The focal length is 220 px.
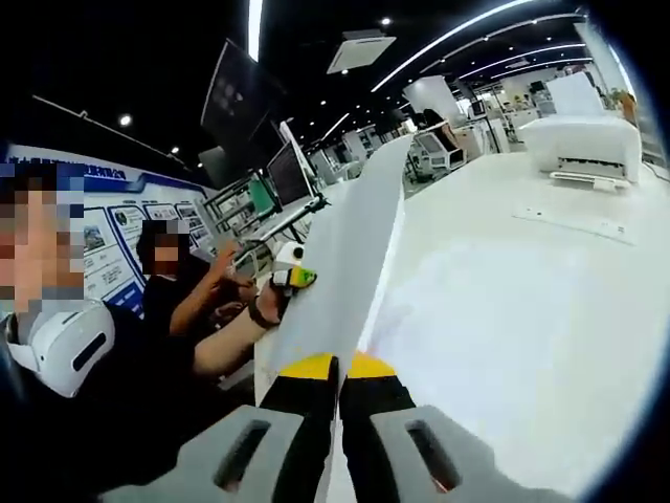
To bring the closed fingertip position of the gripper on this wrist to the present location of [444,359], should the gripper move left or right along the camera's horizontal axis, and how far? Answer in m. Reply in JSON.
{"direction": "right", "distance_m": 0.105}

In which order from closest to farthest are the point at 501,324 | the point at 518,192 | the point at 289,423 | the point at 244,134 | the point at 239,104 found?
the point at 289,423, the point at 501,324, the point at 518,192, the point at 239,104, the point at 244,134

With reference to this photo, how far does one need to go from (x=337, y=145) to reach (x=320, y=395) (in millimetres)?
5330

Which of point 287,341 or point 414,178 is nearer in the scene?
point 287,341

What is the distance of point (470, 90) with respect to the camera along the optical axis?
2146 mm

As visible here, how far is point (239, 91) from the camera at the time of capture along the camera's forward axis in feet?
1.940

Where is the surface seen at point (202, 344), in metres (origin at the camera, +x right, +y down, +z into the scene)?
(-0.309, 0.209, 0.412)

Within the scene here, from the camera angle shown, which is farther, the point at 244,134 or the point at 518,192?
the point at 244,134

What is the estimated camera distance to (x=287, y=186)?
2.926 ft

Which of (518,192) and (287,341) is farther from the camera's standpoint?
(518,192)

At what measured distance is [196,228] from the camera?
333.3 centimetres

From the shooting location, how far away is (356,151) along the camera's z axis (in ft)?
15.661

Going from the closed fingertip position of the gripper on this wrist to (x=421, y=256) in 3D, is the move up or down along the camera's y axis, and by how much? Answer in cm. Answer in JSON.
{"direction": "up", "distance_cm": 5.2}

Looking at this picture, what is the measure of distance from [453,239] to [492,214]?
120 mm

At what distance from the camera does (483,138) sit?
2.488m

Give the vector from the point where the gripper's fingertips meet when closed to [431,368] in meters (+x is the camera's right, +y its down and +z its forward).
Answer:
(0.091, 0.066, 0.069)

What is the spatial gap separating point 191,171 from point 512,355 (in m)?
5.493

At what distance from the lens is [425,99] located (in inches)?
172.15

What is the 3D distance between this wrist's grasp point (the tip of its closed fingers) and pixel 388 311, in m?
0.200

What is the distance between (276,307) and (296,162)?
55.5cm

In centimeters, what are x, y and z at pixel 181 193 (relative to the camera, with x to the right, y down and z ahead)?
(-291.8, -115.2, 330.6)

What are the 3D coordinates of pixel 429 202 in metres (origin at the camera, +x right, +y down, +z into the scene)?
(0.288, -0.158, 0.621)

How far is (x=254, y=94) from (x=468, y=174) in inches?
32.68

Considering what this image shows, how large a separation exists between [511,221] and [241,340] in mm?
592

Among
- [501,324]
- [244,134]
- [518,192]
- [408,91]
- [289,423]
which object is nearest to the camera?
[289,423]

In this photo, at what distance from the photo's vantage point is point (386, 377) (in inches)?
3.27

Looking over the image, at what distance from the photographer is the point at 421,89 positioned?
4293mm
